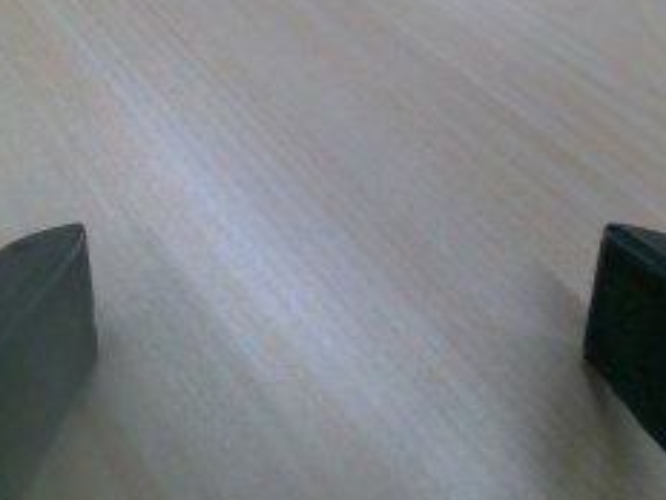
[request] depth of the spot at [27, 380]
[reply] About 0.069 m
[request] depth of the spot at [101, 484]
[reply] About 0.092 m
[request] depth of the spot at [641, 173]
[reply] About 0.123 m
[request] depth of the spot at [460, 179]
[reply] About 0.120 m
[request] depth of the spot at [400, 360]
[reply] About 0.104 m
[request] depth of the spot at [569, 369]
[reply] About 0.105 m
